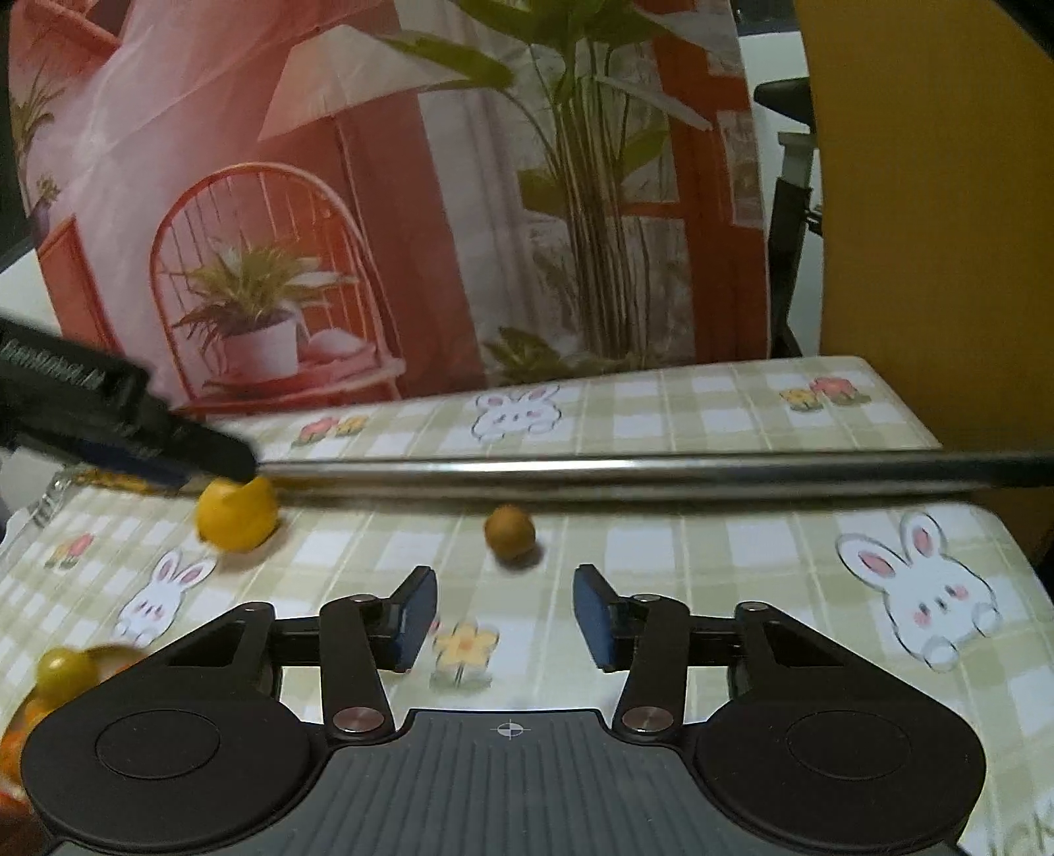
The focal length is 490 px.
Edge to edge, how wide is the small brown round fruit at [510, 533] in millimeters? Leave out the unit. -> 26
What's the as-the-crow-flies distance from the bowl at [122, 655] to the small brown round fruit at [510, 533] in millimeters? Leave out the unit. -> 250
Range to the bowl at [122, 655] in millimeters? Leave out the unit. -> 211
